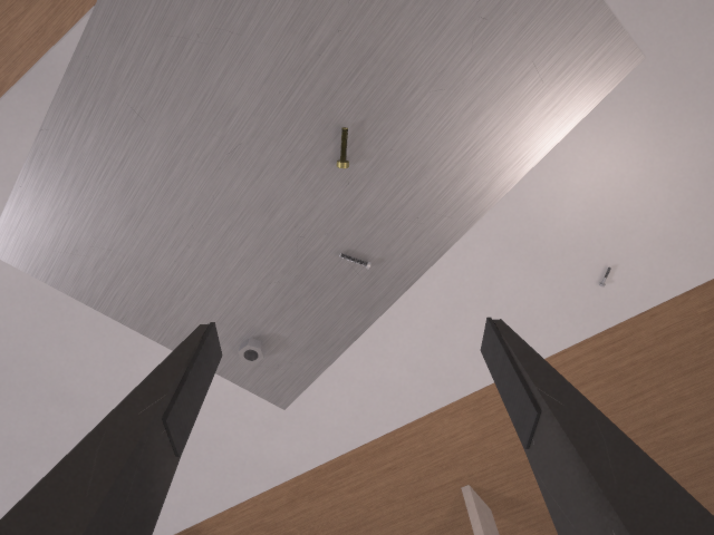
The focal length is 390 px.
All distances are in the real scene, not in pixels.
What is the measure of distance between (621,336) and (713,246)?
147.3 cm

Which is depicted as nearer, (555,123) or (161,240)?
(555,123)

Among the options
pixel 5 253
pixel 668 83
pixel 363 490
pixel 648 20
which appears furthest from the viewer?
pixel 363 490

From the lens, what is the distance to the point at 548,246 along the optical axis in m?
0.399

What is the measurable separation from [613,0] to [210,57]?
12.60 inches

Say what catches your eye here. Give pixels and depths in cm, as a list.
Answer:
- bolt (344,149): 33.9 cm

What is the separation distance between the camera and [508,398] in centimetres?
10.7

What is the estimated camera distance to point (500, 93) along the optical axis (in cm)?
32.9

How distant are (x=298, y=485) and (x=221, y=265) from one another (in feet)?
6.583

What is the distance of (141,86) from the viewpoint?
0.318 metres

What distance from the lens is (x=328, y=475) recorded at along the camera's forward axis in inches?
78.81

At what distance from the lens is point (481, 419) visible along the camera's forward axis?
6.051 ft

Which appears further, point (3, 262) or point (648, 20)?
point (3, 262)

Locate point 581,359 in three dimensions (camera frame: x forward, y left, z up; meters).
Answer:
(1.688, -0.983, -0.403)

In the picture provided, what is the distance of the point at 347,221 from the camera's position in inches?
14.90

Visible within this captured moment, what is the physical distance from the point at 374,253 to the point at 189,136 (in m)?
0.201

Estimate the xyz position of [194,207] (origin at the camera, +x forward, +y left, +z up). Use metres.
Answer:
(0.367, 0.154, 0.057)

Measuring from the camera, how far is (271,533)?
222.8 cm
